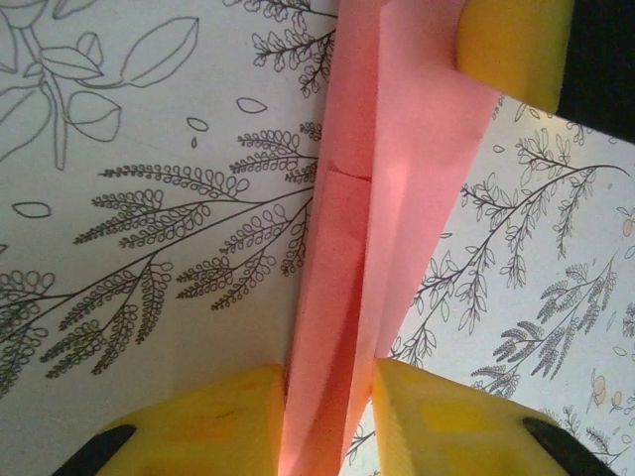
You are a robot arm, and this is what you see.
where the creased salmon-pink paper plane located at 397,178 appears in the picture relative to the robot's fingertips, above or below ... above
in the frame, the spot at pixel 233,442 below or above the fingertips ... below
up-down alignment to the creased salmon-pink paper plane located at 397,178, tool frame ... 4 cm up
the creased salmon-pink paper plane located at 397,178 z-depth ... 10 cm
